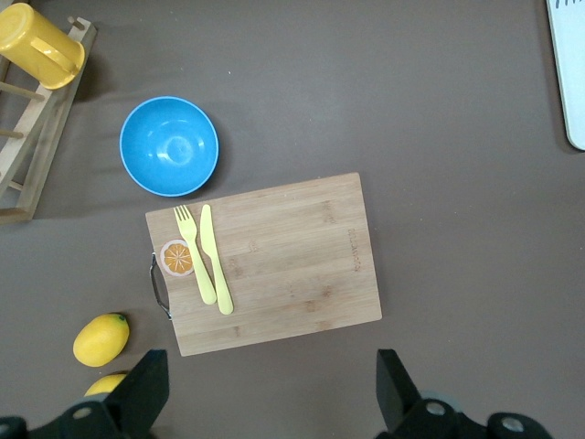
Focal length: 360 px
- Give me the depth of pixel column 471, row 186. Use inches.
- 21.8 inches
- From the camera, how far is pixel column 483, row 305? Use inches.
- 22.8 inches
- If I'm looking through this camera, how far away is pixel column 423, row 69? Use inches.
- 20.9 inches
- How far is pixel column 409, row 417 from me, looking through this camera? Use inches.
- 4.0 inches
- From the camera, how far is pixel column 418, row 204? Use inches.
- 21.9 inches
